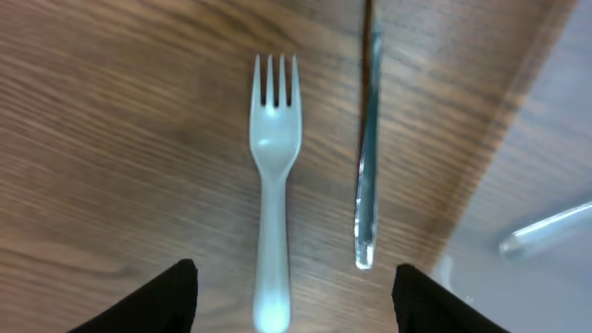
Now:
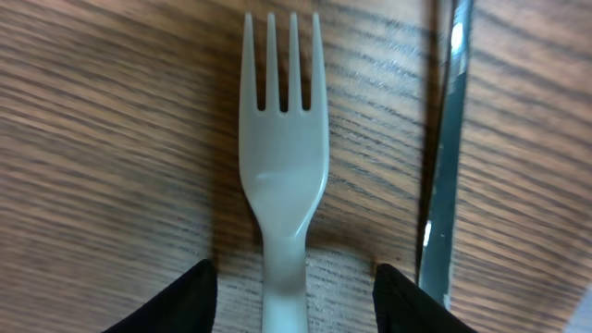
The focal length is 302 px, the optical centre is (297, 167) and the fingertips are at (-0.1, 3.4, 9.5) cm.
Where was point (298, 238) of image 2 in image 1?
[281, 182]
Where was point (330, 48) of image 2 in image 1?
[304, 71]
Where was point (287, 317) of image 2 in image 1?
[274, 229]
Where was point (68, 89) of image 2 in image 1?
[153, 88]
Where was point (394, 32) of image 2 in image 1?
[342, 63]
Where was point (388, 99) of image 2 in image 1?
[339, 101]
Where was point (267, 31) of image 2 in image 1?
[268, 63]
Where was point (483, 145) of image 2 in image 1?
[394, 131]
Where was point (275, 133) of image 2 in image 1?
[270, 118]
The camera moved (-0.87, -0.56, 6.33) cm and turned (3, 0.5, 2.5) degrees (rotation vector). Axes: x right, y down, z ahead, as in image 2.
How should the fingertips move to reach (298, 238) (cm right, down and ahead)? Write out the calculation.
In image 1: (281, 182)
Lens distortion: small
Corrected for the turn = (281, 182) rotated by (-3, -0.5, -2.5) degrees = (279, 199)
Disparity in y = 199 - 238 = -39 px
Pixels from centre = 199 - 167 = 32 px
Depth = (focal length * move down - pixels from centre * move ahead) / disparity = (302 * (-0.56) - 32 * 6.33) / (-39) = (-169.12 - 202.56) / (-39) = -371.68 / (-39) = 9.5 cm
Right of the camera = (x - centre x) * depth / focal length = (298 - 297) * 9.5 / 302 = 0.0 cm
Down from the camera = (y - centre y) * depth / focal length = (238 - 167) * 9.5 / 302 = 2.2 cm
From the fingertips = (right, down, depth) - fingertips = (0.0, 2.2, 9.5) - (-0.1, 3.4, 9.5) = (0.1, -1.2, 0.0) cm
If I closed now, would that point be between the fingertips? maybe
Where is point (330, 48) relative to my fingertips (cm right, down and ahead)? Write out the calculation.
In image 1: (304, 71)
Lens distortion: small
Corrected for the turn = (304, 71) rotated by (-3, -0.5, -2.5) degrees = (297, 88)
Disparity in y = 88 - 48 = 40 px
Pixels from centre = 88 - 167 = -79 px
Depth = (focal length * move down - pixels from centre * move ahead) / disparity = (302 * (-0.56) - (-79) * 6.33) / 40 = (-169.12 - (-500.07)) / 40 = 330.95 / 40 = 8.3 cm
Right of the camera = (x - centre x) * depth / focal length = (330 - 297) * 8.3 / 302 = 0.9 cm
Down from the camera = (y - centre y) * depth / focal length = (48 - 167) * 8.3 / 302 = -3.3 cm
From the fingertips = (right, down, depth) - fingertips = (0.9, -3.3, 8.3) - (-0.1, 3.4, 9.5) = (1.0, -6.7, -1.2) cm
If I closed now, would that point be between the fingertips? no
